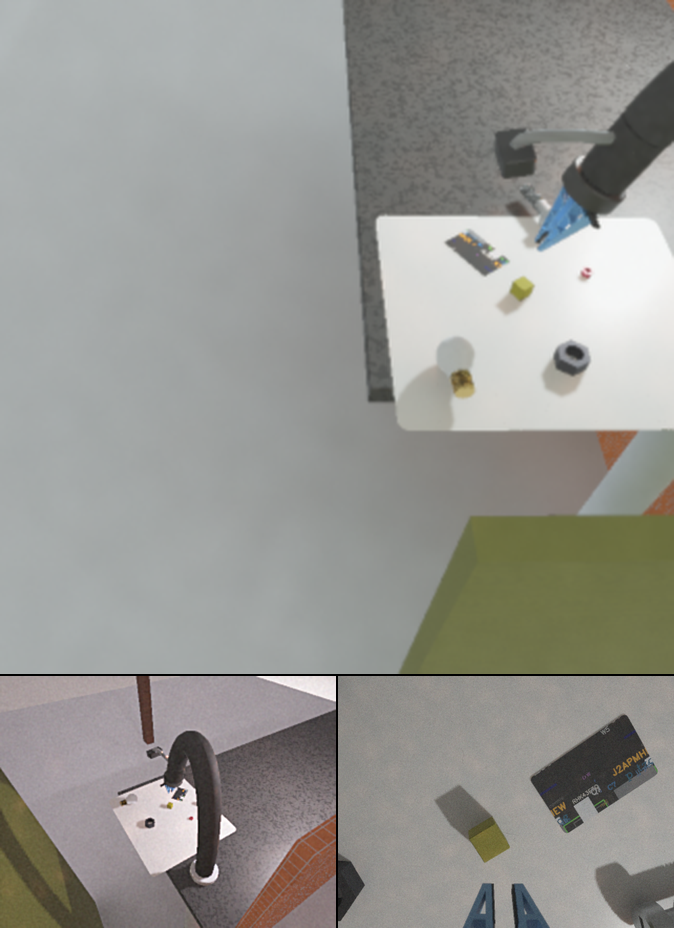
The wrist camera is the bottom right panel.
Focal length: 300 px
**Question:** Is the cube near (488, 840) less than 0.1 m from where the fingers end? True or false?
**Answer:** True

**Question:** Is the card near (595, 774) less than 0.29 m from where the fingers end? True or false?
**Answer:** True

